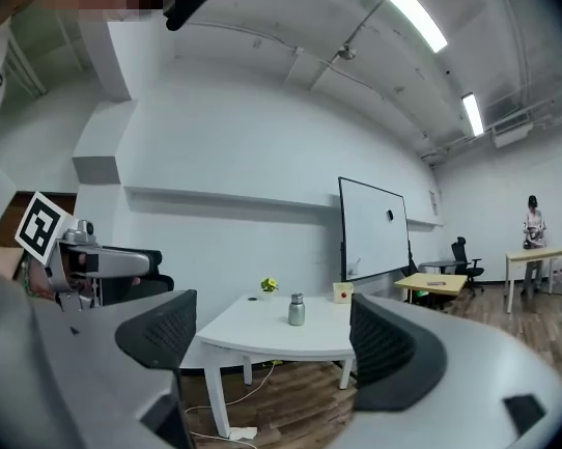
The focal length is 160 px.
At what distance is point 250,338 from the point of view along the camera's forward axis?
507 millimetres

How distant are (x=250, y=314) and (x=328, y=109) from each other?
7.860ft

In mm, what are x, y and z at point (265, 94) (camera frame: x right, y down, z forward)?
(-150, -1403, 1387)

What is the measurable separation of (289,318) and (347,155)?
1.846 metres

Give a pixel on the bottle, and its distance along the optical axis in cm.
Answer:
[298, 310], 64.4 cm

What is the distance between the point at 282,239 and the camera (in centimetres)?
137.4

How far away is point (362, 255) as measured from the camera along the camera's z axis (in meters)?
1.323

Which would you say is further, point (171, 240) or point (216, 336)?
point (171, 240)

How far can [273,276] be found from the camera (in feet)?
4.250

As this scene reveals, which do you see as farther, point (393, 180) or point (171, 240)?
point (393, 180)

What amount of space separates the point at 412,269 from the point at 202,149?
286.1cm

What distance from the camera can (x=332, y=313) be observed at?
29.35 inches

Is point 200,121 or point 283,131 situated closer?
point 200,121

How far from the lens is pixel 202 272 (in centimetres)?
106.6

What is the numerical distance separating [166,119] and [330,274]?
2.065 meters

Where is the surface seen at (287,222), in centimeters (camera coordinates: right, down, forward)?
(6.2, -1.9, 141.6)

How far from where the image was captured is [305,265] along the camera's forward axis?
143.9 centimetres

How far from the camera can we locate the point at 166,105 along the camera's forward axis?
936mm
